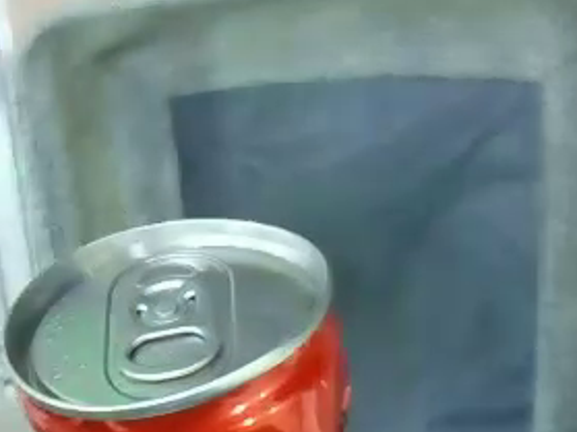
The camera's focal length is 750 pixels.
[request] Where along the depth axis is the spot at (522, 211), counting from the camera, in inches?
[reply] Roughly 12.3 in from the viewpoint.
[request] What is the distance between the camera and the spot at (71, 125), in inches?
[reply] Its depth is about 11.7 in.
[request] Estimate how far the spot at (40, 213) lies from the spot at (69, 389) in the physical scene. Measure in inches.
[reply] It's about 7.0 in.
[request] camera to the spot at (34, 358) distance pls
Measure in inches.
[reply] About 4.6 in from the camera.
